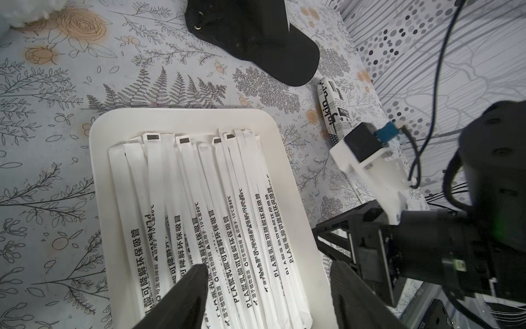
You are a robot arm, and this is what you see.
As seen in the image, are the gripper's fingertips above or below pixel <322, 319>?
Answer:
Above.
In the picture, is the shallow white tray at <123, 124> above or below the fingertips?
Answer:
Above.
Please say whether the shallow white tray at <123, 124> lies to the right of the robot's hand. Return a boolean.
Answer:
False
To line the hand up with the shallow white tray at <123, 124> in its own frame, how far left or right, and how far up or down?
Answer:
Left: 13.0 cm, up: 4.4 cm.
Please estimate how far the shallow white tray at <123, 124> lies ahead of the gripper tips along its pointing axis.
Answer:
10.5 cm.
